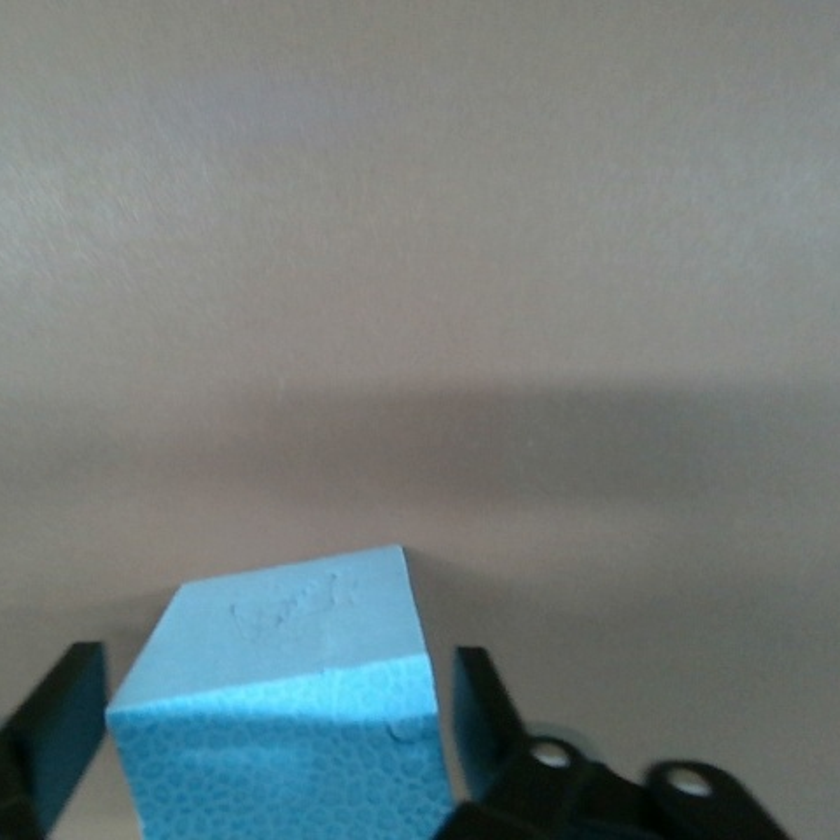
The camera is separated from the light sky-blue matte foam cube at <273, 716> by 12 centimetres.
